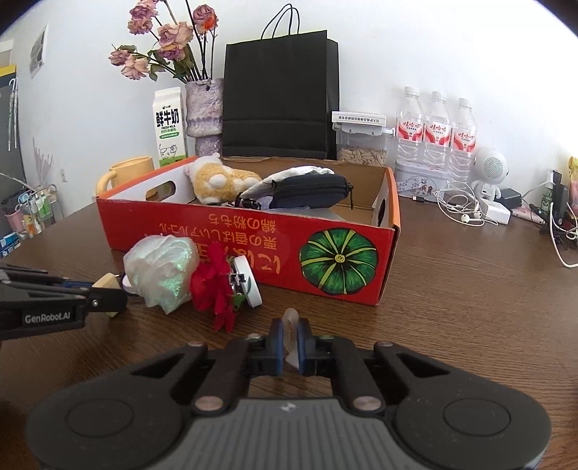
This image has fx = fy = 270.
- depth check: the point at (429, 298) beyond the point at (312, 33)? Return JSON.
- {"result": false}
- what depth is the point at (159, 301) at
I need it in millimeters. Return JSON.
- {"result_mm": 183}
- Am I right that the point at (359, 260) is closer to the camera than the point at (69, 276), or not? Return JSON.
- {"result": true}
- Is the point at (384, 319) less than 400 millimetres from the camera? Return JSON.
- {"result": true}
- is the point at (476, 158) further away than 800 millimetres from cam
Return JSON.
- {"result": false}
